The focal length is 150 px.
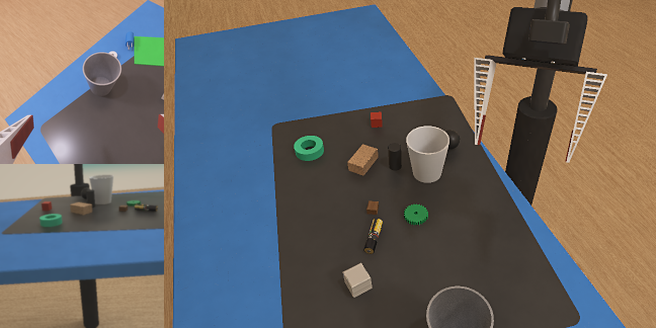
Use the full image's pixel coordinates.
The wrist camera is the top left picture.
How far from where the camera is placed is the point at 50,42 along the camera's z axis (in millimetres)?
1539

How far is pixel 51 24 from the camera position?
5.420 feet

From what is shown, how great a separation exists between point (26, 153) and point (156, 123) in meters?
1.014

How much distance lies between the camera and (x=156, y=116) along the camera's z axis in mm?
383

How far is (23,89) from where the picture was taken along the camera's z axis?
132.6 centimetres

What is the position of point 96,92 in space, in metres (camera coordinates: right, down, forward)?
(0.037, 0.027, 0.394)

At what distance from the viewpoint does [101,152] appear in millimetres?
357

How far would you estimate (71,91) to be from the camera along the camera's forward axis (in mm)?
432

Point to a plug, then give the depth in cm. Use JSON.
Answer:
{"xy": [129, 39], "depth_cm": 45.8}

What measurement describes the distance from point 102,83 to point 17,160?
0.998m

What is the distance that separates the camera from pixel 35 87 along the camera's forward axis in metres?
1.328

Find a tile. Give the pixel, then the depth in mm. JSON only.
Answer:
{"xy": [152, 51], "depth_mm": 466}

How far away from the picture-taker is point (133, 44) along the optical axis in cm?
48.8

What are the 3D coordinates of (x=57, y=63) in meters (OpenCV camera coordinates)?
(-0.225, -0.176, 1.419)

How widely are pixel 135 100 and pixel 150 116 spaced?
0.051m

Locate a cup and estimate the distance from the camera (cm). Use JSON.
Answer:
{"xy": [101, 72], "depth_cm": 42.3}

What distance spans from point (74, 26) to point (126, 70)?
51.38 inches
